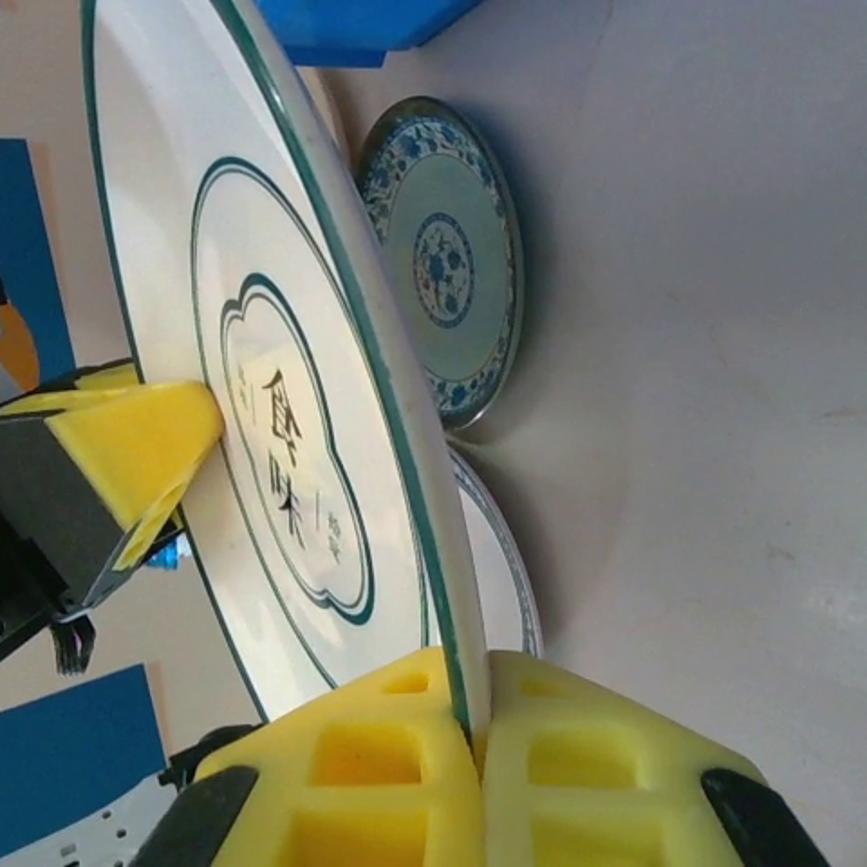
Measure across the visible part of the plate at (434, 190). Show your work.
Actual size: about 13.5 cm
Opposite edges: (403, 101), (501, 384)
Size in the image = sqrt((501 - 403)^2 + (384 - 101)^2) = 299 px
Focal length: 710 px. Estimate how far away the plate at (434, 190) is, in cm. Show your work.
Distance from the camera = focal length * actual size / size in the image = 710 * 13.5 / 299 = 32.1 cm
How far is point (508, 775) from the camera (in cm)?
6.2
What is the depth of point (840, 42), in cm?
17.4
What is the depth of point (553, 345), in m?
0.289
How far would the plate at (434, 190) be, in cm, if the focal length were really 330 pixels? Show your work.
Distance from the camera = focal length * actual size / size in the image = 330 * 13.5 / 299 = 14.9 cm
